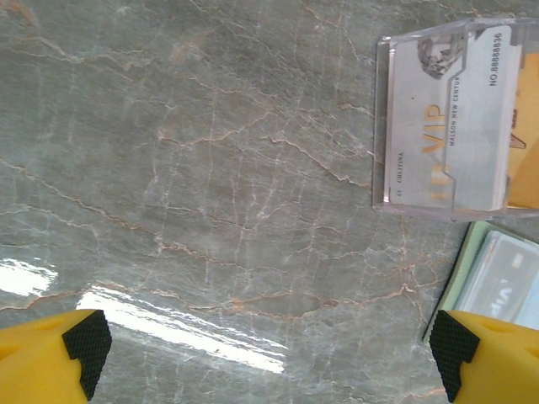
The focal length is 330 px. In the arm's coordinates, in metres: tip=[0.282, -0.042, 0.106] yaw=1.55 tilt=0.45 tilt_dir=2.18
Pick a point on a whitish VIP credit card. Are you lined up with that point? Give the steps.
Whitish VIP credit card: at (451, 82)
Going straight down, the gripper lands at: (207, 235)
Gap right in the image ≈ 0.129 m
Gap up in the image ≈ 0.081 m
Image right, in the arm's axes = (cos(yaw), sin(yaw)) = (cos(1.55), sin(1.55)) = (0.021, 1.000)
Image up, in the arm's axes = (-sin(yaw), cos(yaw)) = (-1.000, 0.021)
Move = gap right × image right + gap up × image up = 0.129 × (0.021, 1.000) + 0.081 × (-1.000, 0.021) = (-0.078, 0.131) m
Target = tip + move = (0.282, -0.042) + (-0.078, 0.131) = (0.204, 0.089) m
Length of the move = √((-0.078)² + 0.131²) = 0.152 m
Lined up (within 0.02 m)? 0.152 ≥ 0.02, so no
